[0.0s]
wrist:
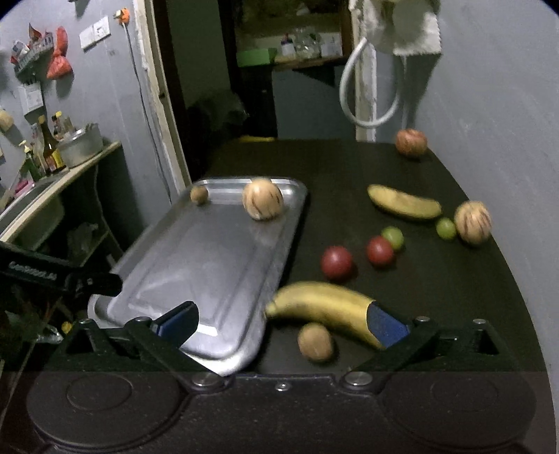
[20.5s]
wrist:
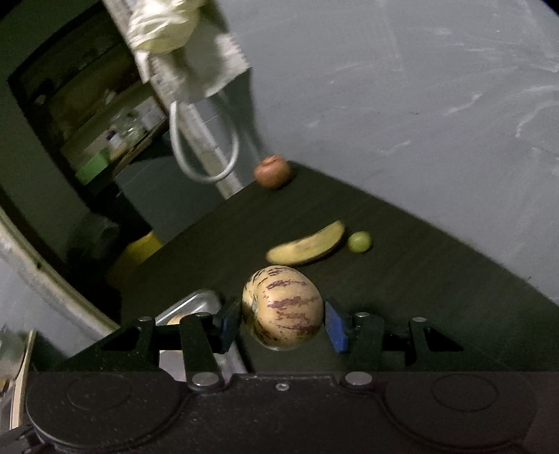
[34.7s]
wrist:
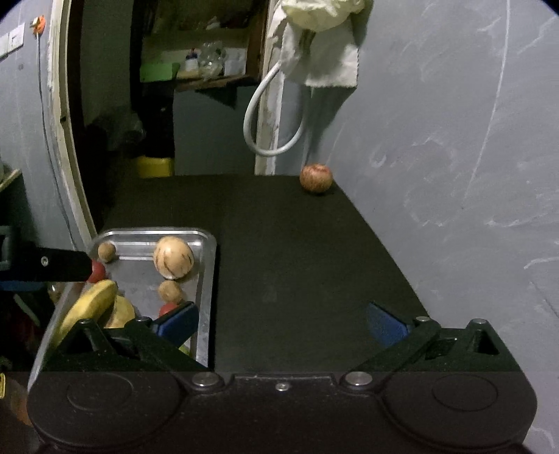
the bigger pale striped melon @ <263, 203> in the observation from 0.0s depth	33.1cm.
